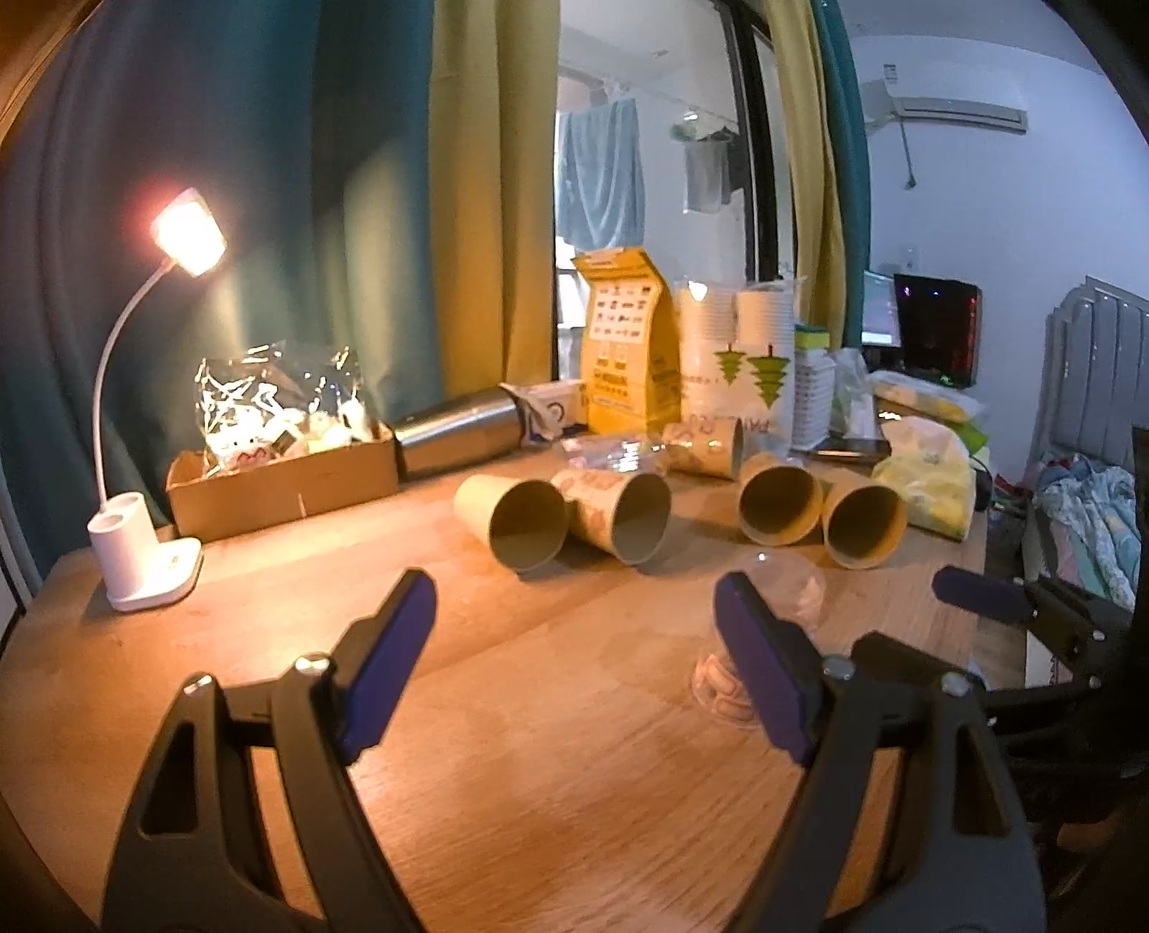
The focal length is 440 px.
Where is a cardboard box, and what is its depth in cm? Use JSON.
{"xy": [217, 507], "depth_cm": 32.9}
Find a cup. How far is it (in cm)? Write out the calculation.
Location: (608, 522)
Opposite edges: (607, 551), (612, 472)
Apparent span = sqrt((612 - 607)**2 + (551 - 472)**2) = 79 px
Actual span ~ 5.8 cm
Distance = focal length * actual span / apparent span = 440 * 5.8 / 79 = 32.3 cm
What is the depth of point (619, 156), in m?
1.35
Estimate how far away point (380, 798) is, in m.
0.14
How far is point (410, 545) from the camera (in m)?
0.36
